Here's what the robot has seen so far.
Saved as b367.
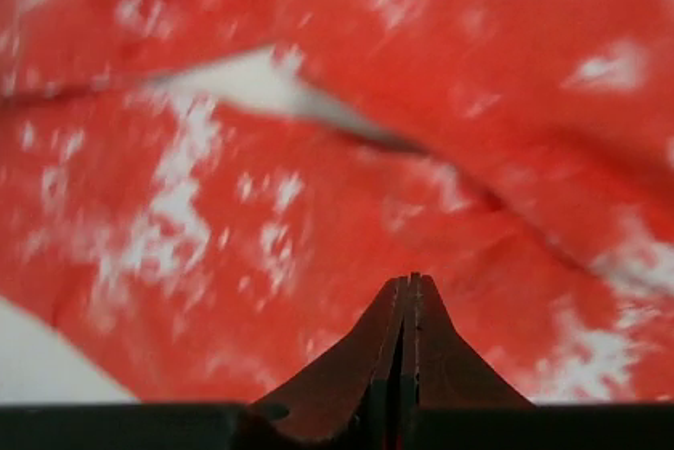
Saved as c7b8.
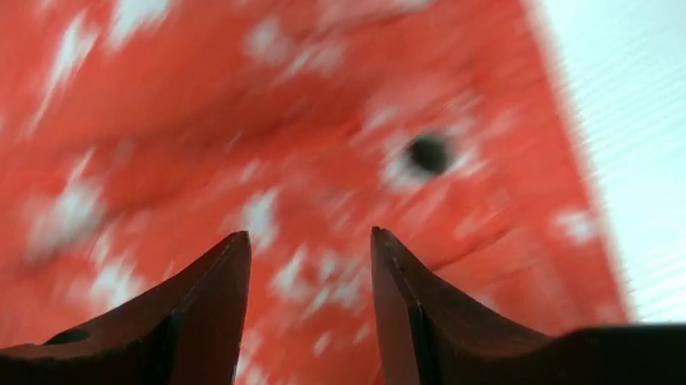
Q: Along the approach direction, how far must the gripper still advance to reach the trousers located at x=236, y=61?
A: 10.4 centimetres
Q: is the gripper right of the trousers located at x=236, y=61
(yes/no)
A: yes
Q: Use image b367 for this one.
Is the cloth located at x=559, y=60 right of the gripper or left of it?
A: right
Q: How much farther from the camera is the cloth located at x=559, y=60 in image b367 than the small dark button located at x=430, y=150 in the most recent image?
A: 8.3 centimetres
